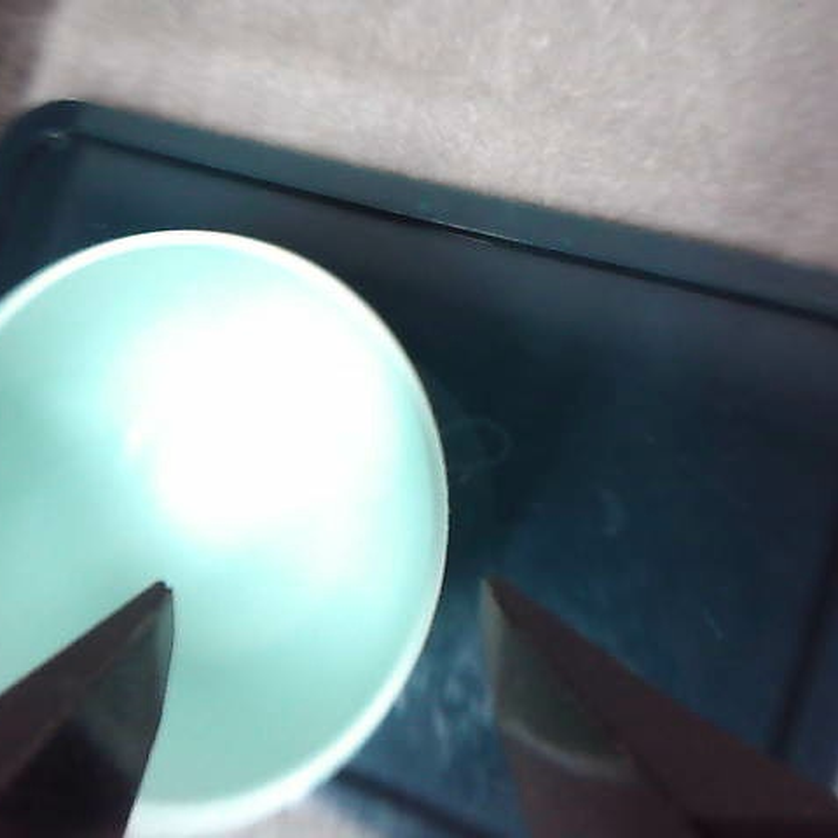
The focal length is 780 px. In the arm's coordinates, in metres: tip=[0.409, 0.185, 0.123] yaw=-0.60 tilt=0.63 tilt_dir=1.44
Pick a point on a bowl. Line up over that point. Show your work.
Bowl: at (182, 409)
Where the gripper would land: (394, 595)
Gap right in the image ≈ -0.064 m
Gap up in the image ≈ 0.047 m
Image right, in the arm's axes = (cos(yaw), sin(yaw)) = (cos(-0.60), sin(-0.60)) = (0.825, -0.565)
Image up, in the arm's axes = (-sin(yaw), cos(yaw)) = (0.565, 0.825)
Move = gap right × image right + gap up × image up = -0.064 × (0.825, -0.565) + 0.047 × (0.565, 0.825) = (-0.026, 0.075) m
Target = tip + move = (0.409, 0.185) + (-0.026, 0.075) = (0.383, 0.260) m
Distance to move = √((-0.026)² + 0.075²) = 0.079 m
Lined up before the move (within 0.02 m)? 0.079 ≥ 0.02, so no
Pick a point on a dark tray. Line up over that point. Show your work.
Dark tray: at (648, 393)
Where the gripper would land: (394, 595)
Gap right in the image ≈ 0.056 m
Gap up in the image ≈ 0.049 m
Image right, in the arm's axes = (cos(yaw), sin(yaw)) = (cos(-0.60), sin(-0.60)) = (0.825, -0.565)
Image up, in the arm's axes = (-sin(yaw), cos(yaw)) = (0.565, 0.825)
Move = gap right × image right + gap up × image up = 0.056 × (0.825, -0.565) + 0.049 × (0.565, 0.825) = (0.074, 0.009) m
Target = tip + move = (0.409, 0.185) + (0.074, 0.009) = (0.483, 0.194) m
Distance to move = √(0.074² + 0.009²) = 0.075 m
Lined up before the move (within 0.02 m)? 0.075 ≥ 0.02, so no
